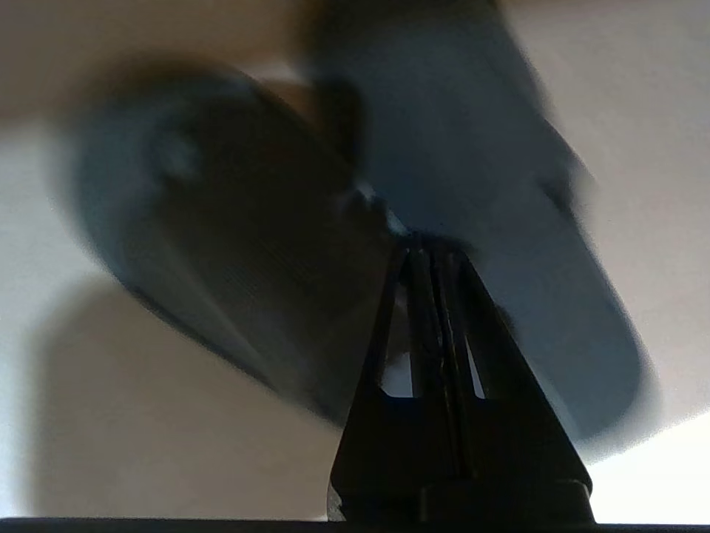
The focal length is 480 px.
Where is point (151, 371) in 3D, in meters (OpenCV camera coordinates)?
(-0.095, 0.049, 0.229)

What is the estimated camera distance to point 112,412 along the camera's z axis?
22.6 cm

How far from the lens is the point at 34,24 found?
216 millimetres

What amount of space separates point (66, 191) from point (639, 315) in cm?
31.2

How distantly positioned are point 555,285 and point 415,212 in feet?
0.303

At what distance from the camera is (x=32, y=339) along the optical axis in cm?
21.9

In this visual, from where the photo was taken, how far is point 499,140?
0.251m

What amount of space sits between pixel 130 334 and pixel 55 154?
87 mm

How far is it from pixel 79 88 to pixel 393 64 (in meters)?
0.144

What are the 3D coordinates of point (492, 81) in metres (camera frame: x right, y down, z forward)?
(0.074, -0.099, 0.250)

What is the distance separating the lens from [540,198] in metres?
0.259

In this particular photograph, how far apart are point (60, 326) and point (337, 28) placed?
0.191 m

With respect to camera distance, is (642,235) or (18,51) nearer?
(18,51)

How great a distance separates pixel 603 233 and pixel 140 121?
252 millimetres

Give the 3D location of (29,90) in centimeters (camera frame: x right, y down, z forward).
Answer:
(-14.2, -7.7, 21.7)

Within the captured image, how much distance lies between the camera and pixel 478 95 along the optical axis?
248 mm

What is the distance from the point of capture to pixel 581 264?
0.265m

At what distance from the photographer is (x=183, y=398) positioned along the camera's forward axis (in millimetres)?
231

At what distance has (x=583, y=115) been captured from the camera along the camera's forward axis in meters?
0.266
